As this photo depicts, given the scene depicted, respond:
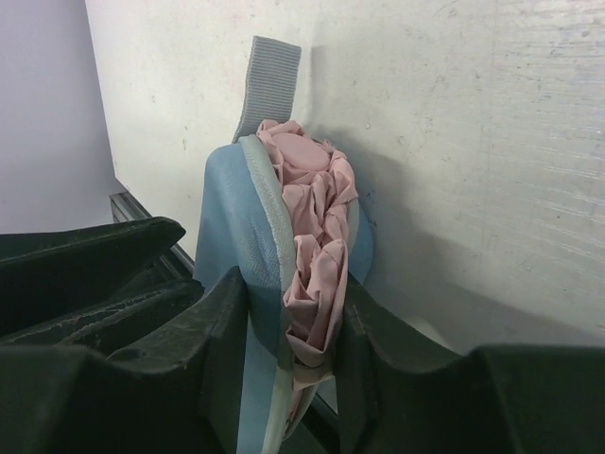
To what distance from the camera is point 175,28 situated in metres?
0.291

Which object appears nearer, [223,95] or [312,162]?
[312,162]

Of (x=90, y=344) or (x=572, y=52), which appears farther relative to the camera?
(x=90, y=344)

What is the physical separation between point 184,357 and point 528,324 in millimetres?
93

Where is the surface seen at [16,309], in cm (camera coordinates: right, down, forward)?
(-11.5, 3.3, 16.2)

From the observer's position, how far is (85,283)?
169mm

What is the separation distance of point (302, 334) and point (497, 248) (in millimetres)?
61

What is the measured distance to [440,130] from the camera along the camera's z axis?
124 millimetres

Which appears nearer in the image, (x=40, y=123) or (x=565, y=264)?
(x=565, y=264)

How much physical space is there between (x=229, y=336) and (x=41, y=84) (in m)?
0.656

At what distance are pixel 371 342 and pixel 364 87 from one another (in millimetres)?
98

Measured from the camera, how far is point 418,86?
0.416 feet

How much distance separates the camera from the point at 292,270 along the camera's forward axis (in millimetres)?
118

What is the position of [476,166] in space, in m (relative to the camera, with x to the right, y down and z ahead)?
(0.049, -0.017, 0.116)

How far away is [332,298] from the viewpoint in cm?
11.7

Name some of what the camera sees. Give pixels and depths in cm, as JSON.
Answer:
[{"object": "case", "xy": [228, 208], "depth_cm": 13.7}, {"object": "umbrella", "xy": [319, 218], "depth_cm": 12.8}]

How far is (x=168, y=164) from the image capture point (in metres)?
0.378

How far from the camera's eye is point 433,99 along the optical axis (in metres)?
0.123
